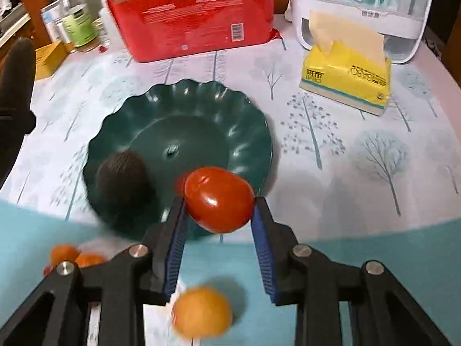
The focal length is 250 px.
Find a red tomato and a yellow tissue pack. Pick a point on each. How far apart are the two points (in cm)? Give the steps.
Red tomato: at (218, 199), depth ≈ 11.1 cm
Yellow tissue pack: at (347, 68), depth ≈ 30.1 cm
Difference in the image plane ≈ 21.8 cm
Depth difference = 30.1 − 11.1 = 19.0 cm
Straight-line distance = √(difference in the image plane² + depth difference²) = √(21.8² + 19.0²) = 28.9 cm
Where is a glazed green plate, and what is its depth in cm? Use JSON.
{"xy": [185, 126], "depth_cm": 33.9}
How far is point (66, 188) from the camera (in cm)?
30.5
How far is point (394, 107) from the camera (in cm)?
31.8
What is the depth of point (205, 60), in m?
0.44
